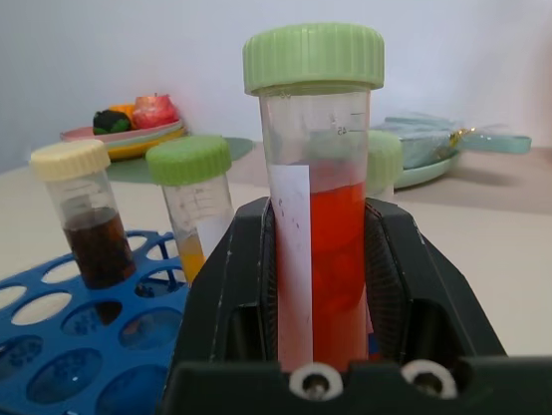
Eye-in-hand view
If I drew a straight line from pixel (39, 291) to the red tube @ (321, 219), how long would it be? Measure in millimeters. -> 190
Hey, which is nearer the camera, pixel (37, 280) or the red tube @ (321, 219)? -> red tube @ (321, 219)
Q: distance between pixel (341, 88) and pixel (24, 386)? Measure in millimeters. -> 153
